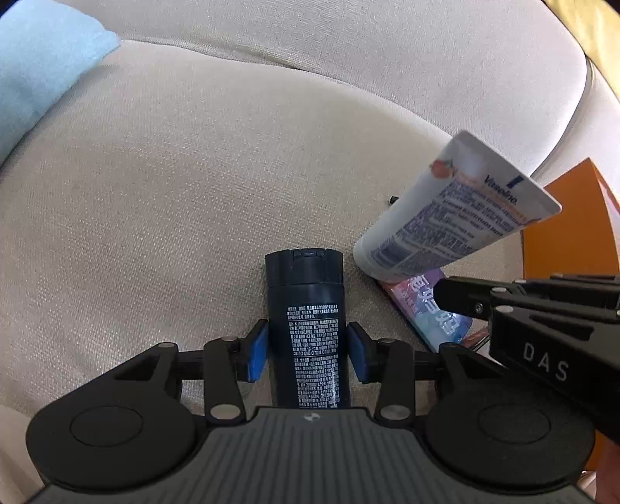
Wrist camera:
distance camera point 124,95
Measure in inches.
7.8 inches.
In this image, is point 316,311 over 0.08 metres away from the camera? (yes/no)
Yes.
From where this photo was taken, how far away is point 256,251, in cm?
19.2 centimetres.
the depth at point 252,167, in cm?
21.4 centimetres.
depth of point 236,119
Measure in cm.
22.6 centimetres.
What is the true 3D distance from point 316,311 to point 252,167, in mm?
136 millimetres.
